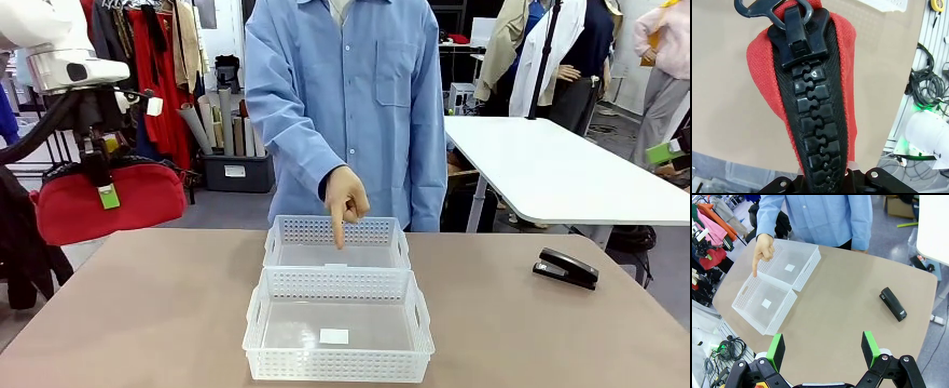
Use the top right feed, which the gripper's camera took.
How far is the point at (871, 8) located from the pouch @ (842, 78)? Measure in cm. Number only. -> 36.3
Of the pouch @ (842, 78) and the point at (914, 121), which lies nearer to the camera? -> pouch @ (842, 78)
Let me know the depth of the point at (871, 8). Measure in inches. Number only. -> 14.6
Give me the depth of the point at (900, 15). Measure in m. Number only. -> 0.390
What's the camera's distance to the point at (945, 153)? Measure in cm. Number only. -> 43.9
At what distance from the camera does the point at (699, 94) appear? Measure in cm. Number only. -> 32.9
